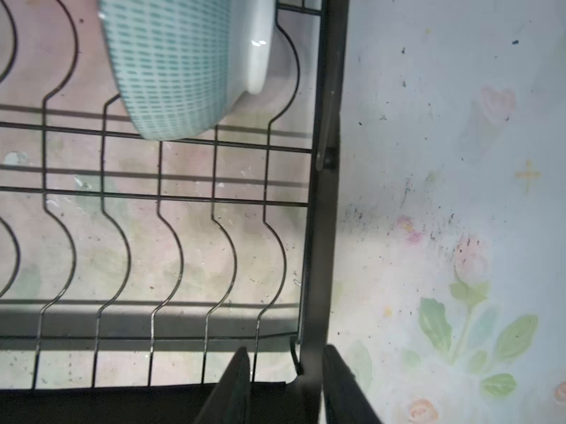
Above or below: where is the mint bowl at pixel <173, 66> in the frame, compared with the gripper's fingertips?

above

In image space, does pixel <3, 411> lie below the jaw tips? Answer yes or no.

yes

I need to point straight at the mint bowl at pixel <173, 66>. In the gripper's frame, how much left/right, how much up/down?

left by 4.3 centimetres, up by 9.6 centimetres

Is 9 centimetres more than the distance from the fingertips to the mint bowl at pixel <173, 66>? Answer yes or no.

no

